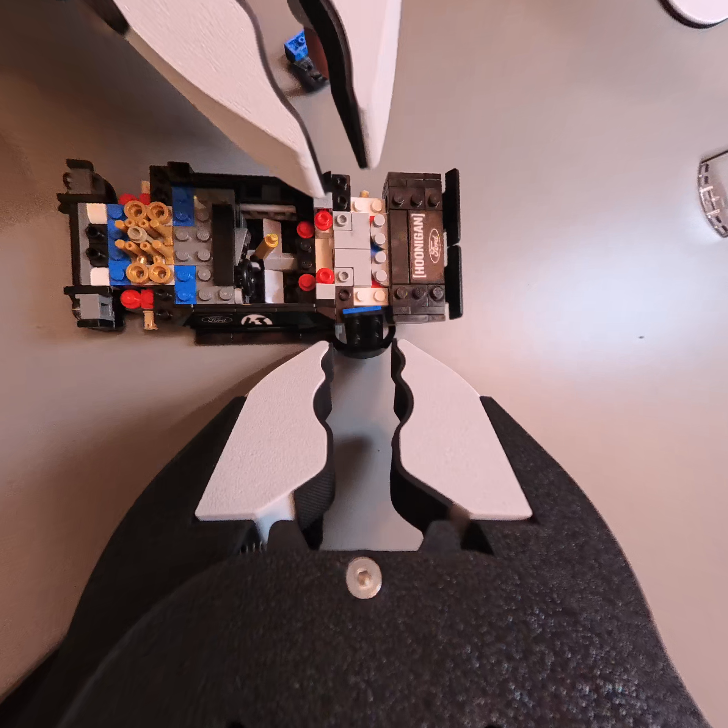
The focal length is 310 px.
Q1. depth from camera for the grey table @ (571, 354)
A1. 17.3 centimeters.

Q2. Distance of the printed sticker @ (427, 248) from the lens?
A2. 13.3 centimeters.

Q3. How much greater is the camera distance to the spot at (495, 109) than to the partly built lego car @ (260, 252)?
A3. 3.2 centimeters.

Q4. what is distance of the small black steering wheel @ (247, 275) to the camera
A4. 13.1 centimeters.

